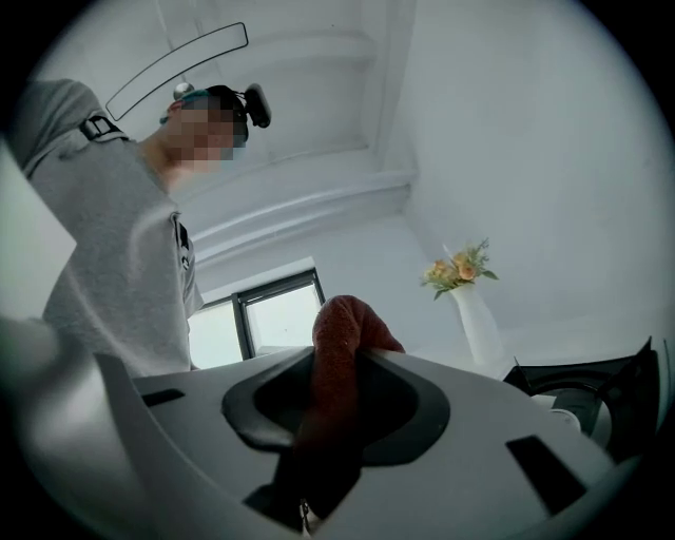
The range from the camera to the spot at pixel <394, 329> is 1.20 m.
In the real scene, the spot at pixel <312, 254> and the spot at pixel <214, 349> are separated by 1.50 m, point to point.
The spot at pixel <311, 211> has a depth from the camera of 1.26 m.
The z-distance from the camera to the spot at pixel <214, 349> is 1.38 m.
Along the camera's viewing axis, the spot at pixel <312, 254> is 1.42 m out.
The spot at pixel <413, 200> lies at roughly 1.34 m from the camera.
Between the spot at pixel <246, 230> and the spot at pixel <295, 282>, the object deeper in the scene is the spot at pixel <295, 282>.
